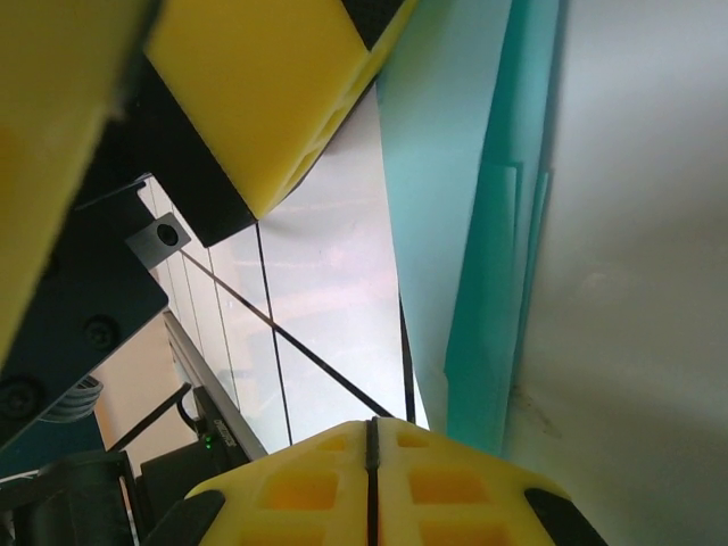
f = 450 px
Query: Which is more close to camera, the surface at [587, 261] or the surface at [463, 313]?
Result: the surface at [587, 261]
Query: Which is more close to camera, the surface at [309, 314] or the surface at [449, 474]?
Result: the surface at [449, 474]
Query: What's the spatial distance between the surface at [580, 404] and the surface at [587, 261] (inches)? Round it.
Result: 1 in
